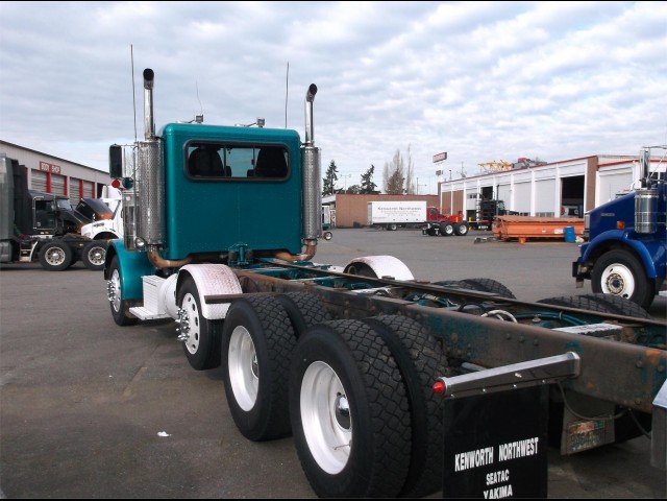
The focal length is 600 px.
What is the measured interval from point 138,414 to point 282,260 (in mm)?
3350

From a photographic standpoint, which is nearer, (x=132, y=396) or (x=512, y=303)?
(x=512, y=303)

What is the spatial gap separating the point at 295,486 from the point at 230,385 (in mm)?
1253

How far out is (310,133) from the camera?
7.85 metres

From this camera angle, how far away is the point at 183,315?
588 cm

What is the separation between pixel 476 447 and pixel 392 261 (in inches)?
175

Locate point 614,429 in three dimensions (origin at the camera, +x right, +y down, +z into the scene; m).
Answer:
(1.57, 1.00, 3.35)

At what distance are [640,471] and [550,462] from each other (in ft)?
1.75

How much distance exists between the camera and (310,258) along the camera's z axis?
8203 millimetres

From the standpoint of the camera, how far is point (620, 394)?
2.58m

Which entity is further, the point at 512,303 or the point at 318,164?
the point at 318,164

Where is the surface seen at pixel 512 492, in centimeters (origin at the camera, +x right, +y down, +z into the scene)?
(79, 106, 264)

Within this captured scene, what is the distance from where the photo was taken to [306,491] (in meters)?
3.50

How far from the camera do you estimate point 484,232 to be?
170 ft

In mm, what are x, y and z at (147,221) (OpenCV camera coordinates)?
(-2177, -335, 7020)

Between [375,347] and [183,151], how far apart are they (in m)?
4.65

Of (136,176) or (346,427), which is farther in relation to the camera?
(136,176)

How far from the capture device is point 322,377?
351 centimetres

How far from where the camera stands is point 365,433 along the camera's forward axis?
9.64 ft

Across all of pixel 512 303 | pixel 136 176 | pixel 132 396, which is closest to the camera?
pixel 512 303

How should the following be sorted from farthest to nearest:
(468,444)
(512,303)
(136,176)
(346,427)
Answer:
(136,176) → (512,303) → (346,427) → (468,444)

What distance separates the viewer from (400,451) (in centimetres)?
293

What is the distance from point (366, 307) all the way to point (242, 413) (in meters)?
1.22
